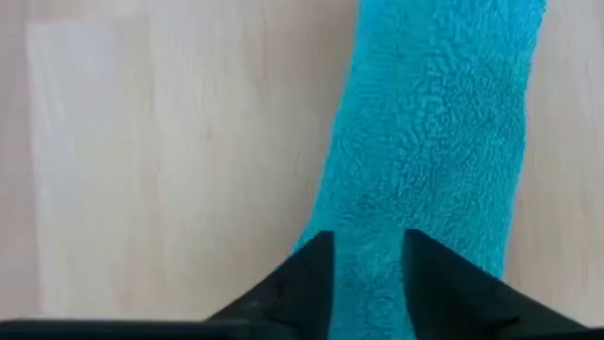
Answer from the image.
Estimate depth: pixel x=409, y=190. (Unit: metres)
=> 0.121 metres.
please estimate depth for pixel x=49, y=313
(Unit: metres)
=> 0.158 metres.
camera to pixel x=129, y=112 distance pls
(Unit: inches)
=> 6.5 inches.
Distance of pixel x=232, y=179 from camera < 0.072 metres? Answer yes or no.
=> No.
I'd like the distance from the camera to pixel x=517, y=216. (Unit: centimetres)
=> 15.3 centimetres.
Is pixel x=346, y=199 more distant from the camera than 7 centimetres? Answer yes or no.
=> Yes.
